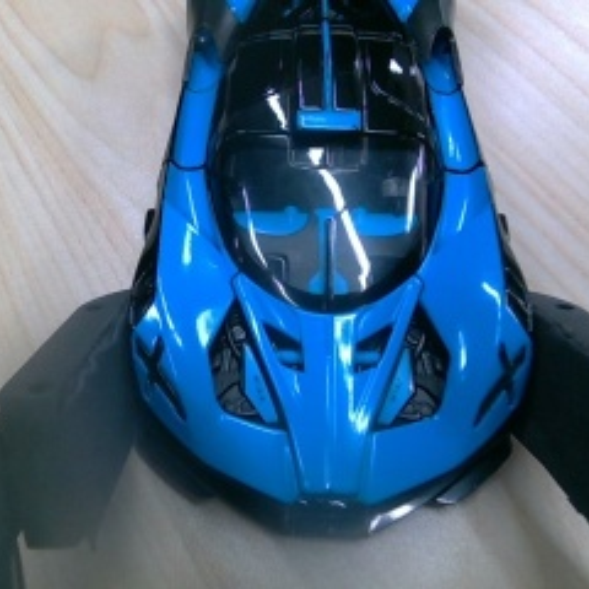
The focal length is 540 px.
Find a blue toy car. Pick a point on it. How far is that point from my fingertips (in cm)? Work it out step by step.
Where the fingertips would meet: at (316, 325), depth ≈ 11.2 cm
Blue toy car: at (330, 312), depth ≈ 7.4 cm
Forward = object depth − fingertip depth = 7.4 − 11.2 = -3.8 cm
Right of the fingertips ≈ -0.1 cm
Down from the fingertips ≈ -0.4 cm
Straight-line distance = √(forward² + right² + down²) = √((-3.8)² + (-0.1)² + (-0.4)²) = 3.8 cm
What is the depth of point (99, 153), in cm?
13.9
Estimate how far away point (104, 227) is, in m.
0.127
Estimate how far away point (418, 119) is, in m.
0.084
